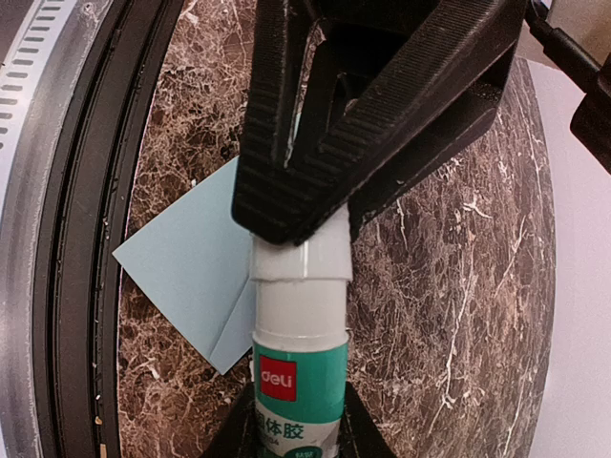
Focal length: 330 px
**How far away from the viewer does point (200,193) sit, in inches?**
I'd say 8.3 inches.

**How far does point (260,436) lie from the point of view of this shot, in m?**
Approximately 0.071 metres.

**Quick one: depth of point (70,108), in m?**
Maybe 0.176 metres.

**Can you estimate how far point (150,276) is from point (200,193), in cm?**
Roughly 6.4 centimetres in a straight line.

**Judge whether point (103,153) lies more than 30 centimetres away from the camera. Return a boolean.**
False

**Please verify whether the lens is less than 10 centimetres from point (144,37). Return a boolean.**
False

